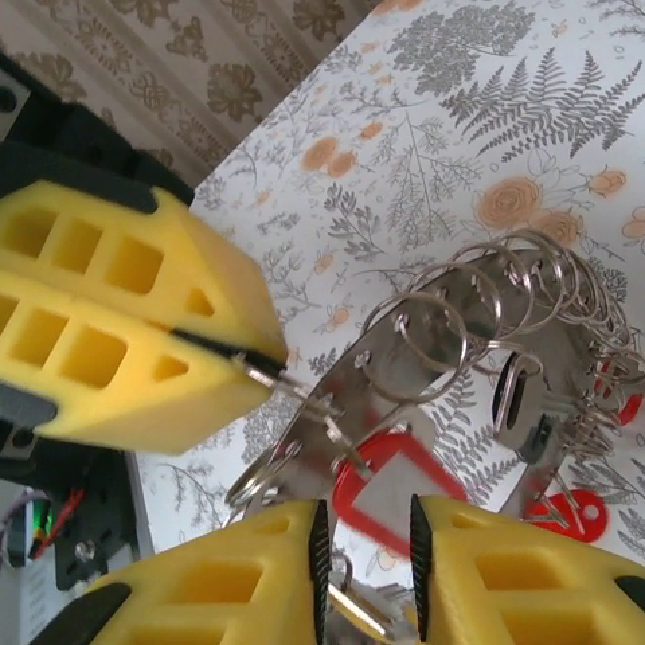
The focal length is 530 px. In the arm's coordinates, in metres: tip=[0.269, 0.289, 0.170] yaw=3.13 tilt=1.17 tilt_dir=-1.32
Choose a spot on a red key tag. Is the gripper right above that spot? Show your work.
Red key tag: pixel (587, 518)
Spot straight below the gripper: (579, 623)
Error right in the picture ≈ 0.014 m
Error up in the picture ≈ 0.037 m
Picture right, in the arm's axes = (cos(yaw), sin(yaw)) = (cos(3.13), sin(3.13)) = (-1.000, 0.012)
Picture up, in the arm's axes = (-sin(yaw), cos(yaw)) = (-0.012, -1.000)
Move = error right · picture right + error up · picture up = 0.014 · (-1.000, 0.012) + 0.037 · (-0.012, -1.000) = (-0.014, -0.037) m
Target = tip + move = (0.269, 0.289) + (-0.014, -0.037) = (0.255, 0.252) m
Distance to move = √((-0.014)² + (-0.037)²) = 0.040 m
Lined up (within 0.02 m)? 0.040 ≥ 0.02, so no
